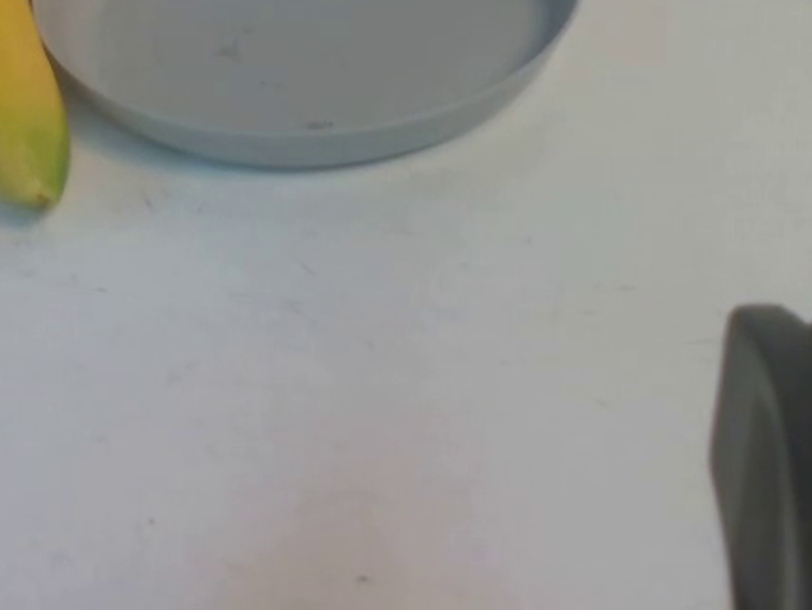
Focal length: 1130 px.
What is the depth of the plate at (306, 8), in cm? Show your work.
Physical span ≈ 16.5 cm
Edge pixels: (34, 8), (575, 8)
Span in pixels = 575 − 34 = 541 px
Depth = focal length × physical span / span in pixels = 1130 × 16.5 / 541 = 34.5 cm
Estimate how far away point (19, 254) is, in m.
0.29
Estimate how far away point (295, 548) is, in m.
0.23
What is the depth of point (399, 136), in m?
0.31
